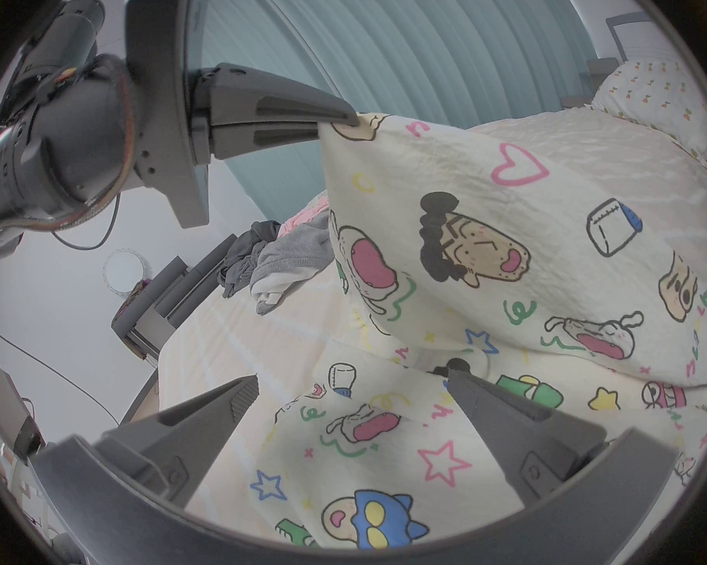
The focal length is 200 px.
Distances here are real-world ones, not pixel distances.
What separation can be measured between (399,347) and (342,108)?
0.164m

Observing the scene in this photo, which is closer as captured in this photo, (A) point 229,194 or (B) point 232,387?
(B) point 232,387

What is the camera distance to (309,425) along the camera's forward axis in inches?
5.11

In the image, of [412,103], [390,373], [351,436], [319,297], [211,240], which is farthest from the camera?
[211,240]

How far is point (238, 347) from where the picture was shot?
307mm

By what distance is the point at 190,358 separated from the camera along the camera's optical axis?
38.2cm

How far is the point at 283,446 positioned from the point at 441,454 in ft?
0.365

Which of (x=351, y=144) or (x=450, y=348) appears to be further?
(x=450, y=348)

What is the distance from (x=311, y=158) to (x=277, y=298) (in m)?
1.625

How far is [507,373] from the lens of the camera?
10.5cm

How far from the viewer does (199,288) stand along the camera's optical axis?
5.725 ft

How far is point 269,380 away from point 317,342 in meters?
0.076

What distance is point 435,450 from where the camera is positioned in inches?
3.38

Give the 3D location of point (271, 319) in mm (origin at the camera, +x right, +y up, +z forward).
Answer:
(-137, -64, 321)

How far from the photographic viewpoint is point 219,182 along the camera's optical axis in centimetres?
188.0

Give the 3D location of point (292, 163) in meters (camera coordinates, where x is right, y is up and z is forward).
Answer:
(-0.556, 1.090, 1.635)

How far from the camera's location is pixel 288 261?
1.147 feet

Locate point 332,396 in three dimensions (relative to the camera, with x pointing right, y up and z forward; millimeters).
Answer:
(-15, -87, 140)

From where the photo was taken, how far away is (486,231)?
0.265 feet

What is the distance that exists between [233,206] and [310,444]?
2.561 metres

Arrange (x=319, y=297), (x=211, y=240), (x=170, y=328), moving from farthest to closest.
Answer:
1. (x=211, y=240)
2. (x=170, y=328)
3. (x=319, y=297)

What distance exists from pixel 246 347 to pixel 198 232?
2.250 metres

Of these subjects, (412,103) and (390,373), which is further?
(412,103)
